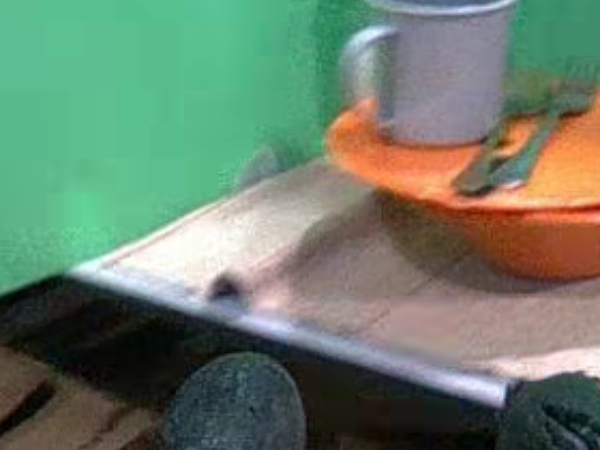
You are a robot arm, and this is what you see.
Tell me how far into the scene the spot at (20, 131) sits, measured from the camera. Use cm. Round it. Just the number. 55
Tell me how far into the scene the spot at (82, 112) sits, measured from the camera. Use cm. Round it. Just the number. 57
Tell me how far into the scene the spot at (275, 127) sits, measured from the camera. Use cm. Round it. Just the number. 67
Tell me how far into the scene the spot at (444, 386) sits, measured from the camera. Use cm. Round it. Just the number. 39
